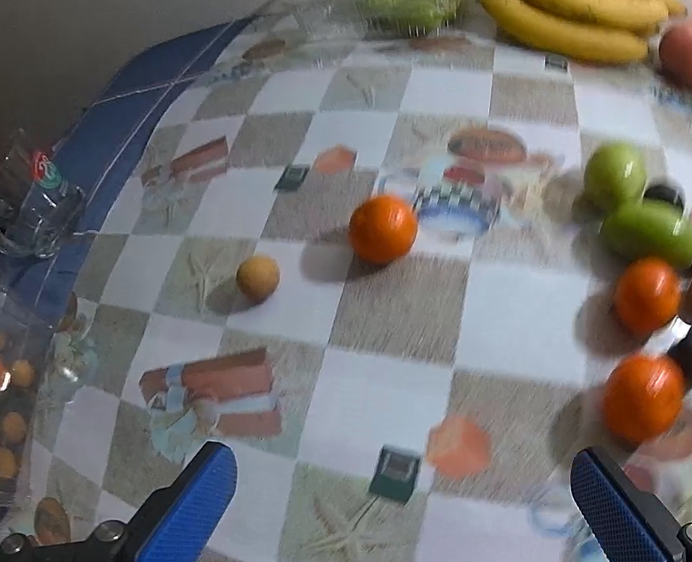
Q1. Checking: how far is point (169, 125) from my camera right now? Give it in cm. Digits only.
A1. 33.9

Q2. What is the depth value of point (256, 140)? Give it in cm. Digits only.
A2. 30.7

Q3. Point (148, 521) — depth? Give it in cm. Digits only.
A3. 6.7

